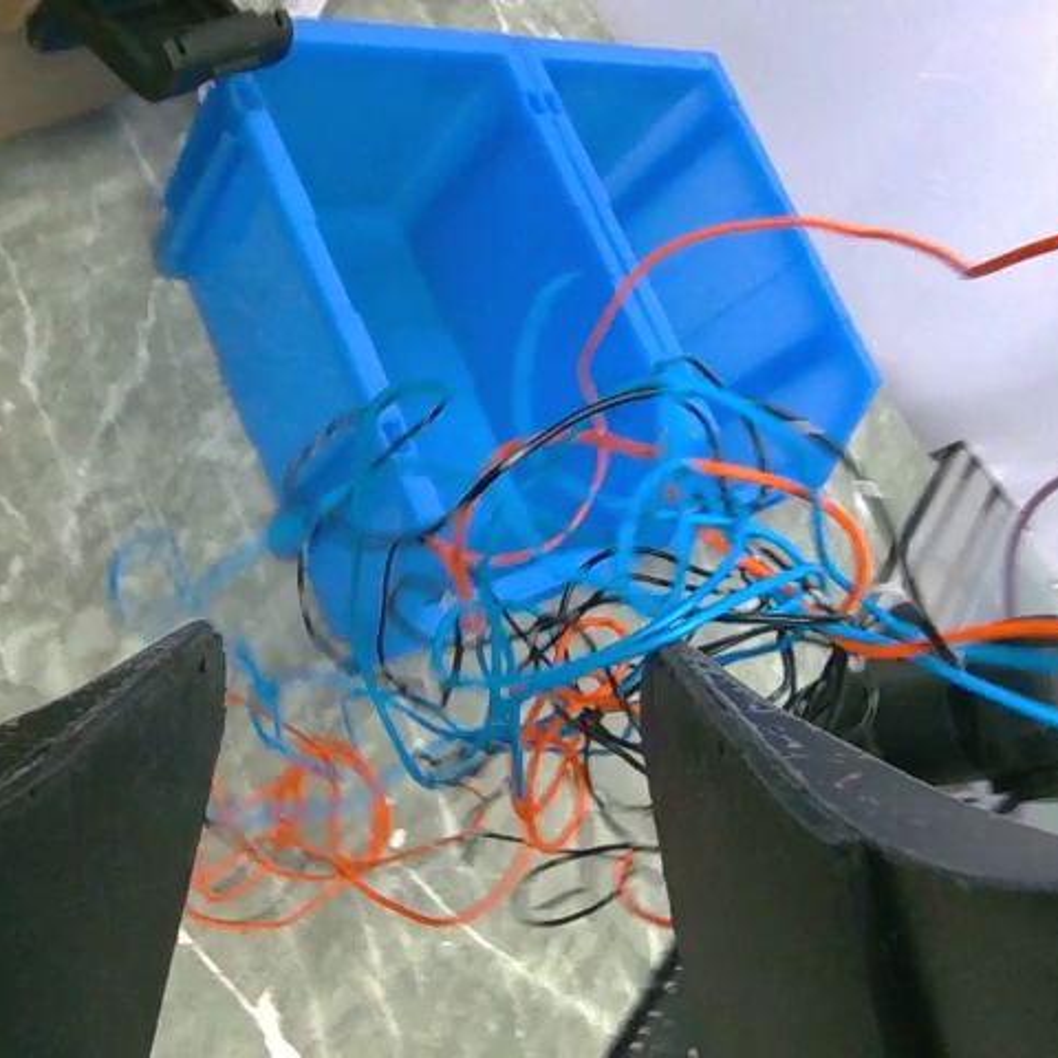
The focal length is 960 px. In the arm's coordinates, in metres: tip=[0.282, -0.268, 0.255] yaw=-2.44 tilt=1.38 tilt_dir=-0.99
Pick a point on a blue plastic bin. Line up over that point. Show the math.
Blue plastic bin: at (437, 177)
Where the gripper would land: (103, 840)
Error right in the picture ≈ 0.093 m
Error up in the picture ≈ 0.317 m
Picture right, in the arm's axes = (cos(yaw), sin(yaw)) = (cos(-2.44), sin(-2.44)) = (-0.764, -0.645)
Picture up, in the arm's axes = (-sin(yaw), cos(yaw)) = (0.645, -0.764)
Move = error right × picture right + error up × picture up = 0.093 × (-0.764, -0.645) + 0.317 × (0.645, -0.764) = (0.133, -0.302) m
New position = tip + move = (0.282, -0.268) + (0.133, -0.302) = (0.415, -0.570) m
Length of the move = √(0.133² + (-0.302)²) = 0.330 m
Lined up before the move (within 0.02 m)? 0.330 ≥ 0.02, so no
